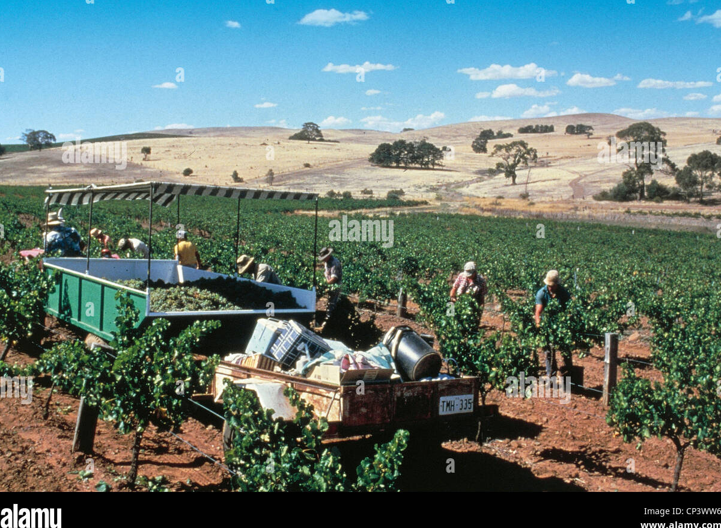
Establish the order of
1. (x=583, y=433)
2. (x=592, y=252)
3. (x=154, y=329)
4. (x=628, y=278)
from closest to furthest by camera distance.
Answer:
(x=154, y=329), (x=583, y=433), (x=628, y=278), (x=592, y=252)

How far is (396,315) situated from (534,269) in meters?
4.43

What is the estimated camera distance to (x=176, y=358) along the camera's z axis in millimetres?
5280

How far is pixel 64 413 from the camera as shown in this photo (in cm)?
618

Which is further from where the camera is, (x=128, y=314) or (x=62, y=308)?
(x=62, y=308)

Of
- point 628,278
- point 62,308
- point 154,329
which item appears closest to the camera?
point 154,329

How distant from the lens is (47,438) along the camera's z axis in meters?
6.30

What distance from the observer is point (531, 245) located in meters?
28.6

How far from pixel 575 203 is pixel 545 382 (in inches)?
2170

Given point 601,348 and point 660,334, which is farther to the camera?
point 601,348

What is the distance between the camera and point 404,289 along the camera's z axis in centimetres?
1303

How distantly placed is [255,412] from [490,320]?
33.8 ft

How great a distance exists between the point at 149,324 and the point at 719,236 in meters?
39.5

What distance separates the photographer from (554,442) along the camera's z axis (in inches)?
278

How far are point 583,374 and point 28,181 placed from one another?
245ft

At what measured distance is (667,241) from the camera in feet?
112

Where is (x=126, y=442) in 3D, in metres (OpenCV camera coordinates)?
(-2.38, 1.82, 6.41)

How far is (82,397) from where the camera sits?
219 inches

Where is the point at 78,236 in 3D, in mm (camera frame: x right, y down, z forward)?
(-5366, -532, 11947)

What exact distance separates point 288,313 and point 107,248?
244 inches

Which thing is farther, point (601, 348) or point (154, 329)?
point (601, 348)

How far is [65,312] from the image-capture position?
9.12m

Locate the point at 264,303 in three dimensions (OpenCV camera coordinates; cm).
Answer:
(-135, 56, 884)
